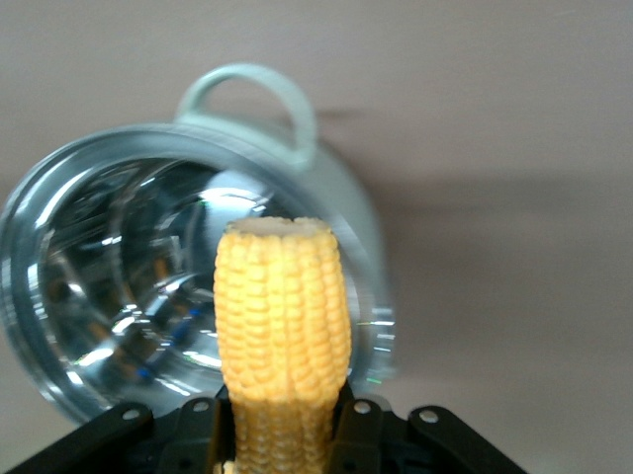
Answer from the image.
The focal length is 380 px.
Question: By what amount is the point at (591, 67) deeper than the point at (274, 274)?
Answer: About 15.9 centimetres.

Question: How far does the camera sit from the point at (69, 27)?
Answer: About 30.0 centimetres.

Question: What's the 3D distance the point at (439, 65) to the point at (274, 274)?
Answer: About 24.2 centimetres.

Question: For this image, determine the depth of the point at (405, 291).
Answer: About 34.6 centimetres.

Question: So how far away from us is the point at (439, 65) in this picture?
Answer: About 28.3 centimetres.

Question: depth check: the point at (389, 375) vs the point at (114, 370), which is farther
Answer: The point at (389, 375).

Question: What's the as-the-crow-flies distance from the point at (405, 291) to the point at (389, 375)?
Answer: About 9.3 centimetres.

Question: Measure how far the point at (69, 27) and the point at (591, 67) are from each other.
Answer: About 39.8 centimetres.

